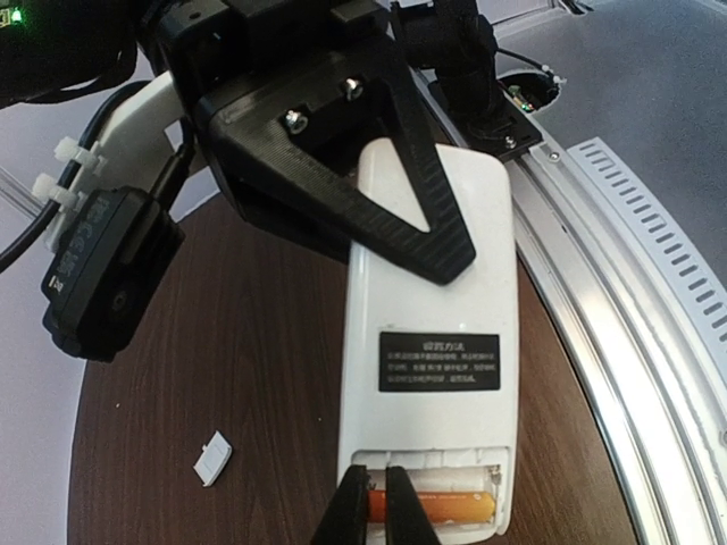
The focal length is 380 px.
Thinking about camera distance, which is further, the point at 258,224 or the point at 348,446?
the point at 258,224

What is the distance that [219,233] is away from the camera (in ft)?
1.702

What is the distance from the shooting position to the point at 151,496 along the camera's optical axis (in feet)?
1.089

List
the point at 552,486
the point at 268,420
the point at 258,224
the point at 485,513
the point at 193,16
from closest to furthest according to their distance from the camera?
the point at 193,16 → the point at 485,513 → the point at 258,224 → the point at 552,486 → the point at 268,420

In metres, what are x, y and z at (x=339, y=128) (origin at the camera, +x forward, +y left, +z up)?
(0.109, 0.011, 0.047)

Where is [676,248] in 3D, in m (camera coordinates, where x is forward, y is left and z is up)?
(0.226, -0.228, 0.027)

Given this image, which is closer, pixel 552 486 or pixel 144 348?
pixel 552 486

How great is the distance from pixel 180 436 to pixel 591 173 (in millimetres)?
486

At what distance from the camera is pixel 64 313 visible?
0.081m

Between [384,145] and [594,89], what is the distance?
0.369 metres

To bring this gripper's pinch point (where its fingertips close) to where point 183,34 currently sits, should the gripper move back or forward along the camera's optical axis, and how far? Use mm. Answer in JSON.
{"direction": "back", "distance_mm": 20}

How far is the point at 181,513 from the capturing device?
12.01 inches

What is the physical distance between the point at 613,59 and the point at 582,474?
449mm

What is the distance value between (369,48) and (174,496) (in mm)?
419

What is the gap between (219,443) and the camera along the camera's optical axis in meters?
0.326

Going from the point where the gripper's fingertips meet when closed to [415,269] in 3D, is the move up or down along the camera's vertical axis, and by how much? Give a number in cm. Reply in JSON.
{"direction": "up", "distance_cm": 5.7}

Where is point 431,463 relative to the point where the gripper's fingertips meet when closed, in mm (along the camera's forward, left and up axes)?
(8, -15, 1)

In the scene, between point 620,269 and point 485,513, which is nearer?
point 485,513

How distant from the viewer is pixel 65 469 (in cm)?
43.7

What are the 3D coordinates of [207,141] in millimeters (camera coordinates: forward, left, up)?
(101, 50, 42)

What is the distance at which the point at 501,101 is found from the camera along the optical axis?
368mm

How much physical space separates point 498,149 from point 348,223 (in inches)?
11.69

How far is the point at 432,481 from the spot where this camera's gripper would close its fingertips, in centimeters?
1.9

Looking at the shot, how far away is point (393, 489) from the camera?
78mm

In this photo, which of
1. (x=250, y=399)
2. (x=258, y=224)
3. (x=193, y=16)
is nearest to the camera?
(x=193, y=16)

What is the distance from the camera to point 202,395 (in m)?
0.371

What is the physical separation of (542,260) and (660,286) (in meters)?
0.096
